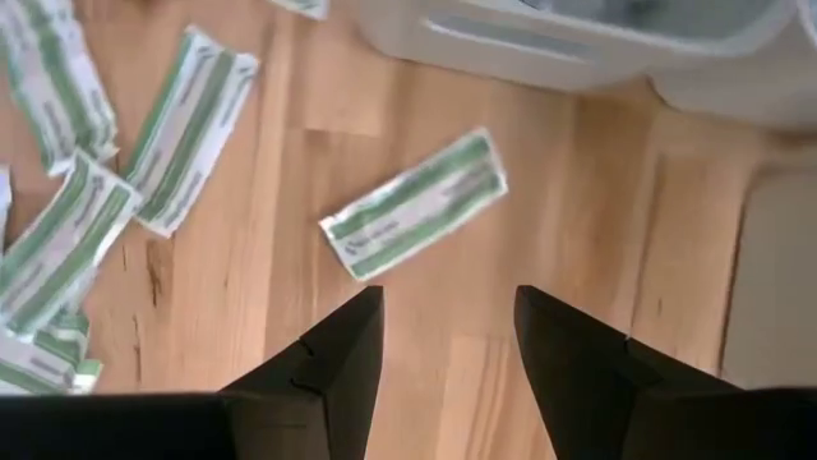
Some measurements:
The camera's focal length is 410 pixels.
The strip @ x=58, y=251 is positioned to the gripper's left.
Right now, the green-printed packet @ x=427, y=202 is 8.9 cm from the gripper tips.
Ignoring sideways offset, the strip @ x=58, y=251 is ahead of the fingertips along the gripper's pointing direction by 7.1 cm.
